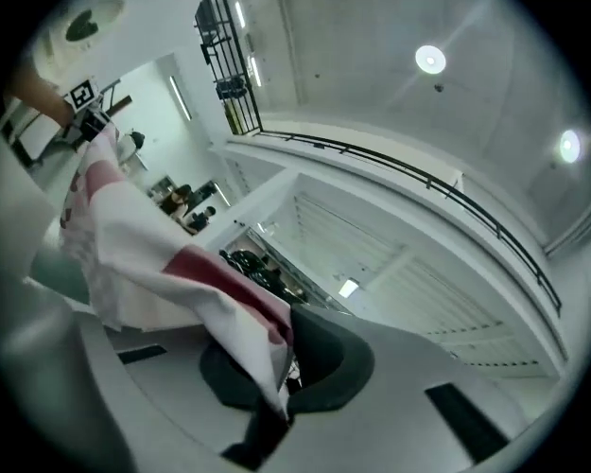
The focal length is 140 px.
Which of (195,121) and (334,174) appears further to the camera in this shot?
(195,121)

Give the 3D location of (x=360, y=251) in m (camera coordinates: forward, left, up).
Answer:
(2.166, -1.033, -0.235)

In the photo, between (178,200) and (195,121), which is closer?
(178,200)

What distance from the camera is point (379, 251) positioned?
1.849 meters

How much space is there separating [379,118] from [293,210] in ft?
8.888

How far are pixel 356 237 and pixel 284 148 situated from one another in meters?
1.650

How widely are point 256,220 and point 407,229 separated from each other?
1387 mm

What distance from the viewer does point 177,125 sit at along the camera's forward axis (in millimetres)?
2442

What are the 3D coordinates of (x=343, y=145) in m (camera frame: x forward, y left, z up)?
(2.164, -0.840, 1.571)

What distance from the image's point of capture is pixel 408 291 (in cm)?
186.4

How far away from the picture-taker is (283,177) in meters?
1.513

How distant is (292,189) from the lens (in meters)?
1.595

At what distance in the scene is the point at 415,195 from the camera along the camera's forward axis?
102.5 cm

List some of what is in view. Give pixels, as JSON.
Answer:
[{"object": "tablecloth", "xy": [182, 278]}]

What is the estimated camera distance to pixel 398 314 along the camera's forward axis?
96.36 inches

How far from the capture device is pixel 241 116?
2.869m

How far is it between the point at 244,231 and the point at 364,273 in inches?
88.31

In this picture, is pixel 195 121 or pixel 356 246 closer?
pixel 356 246
